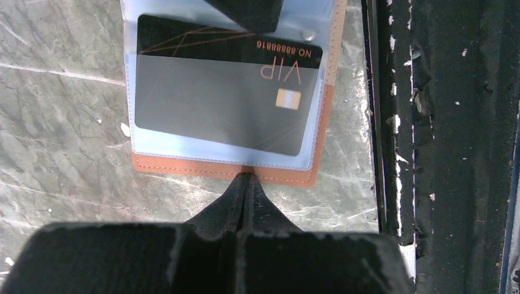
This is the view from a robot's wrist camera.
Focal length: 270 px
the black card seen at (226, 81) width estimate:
5.4 cm
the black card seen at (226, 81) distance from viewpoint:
12.7 cm
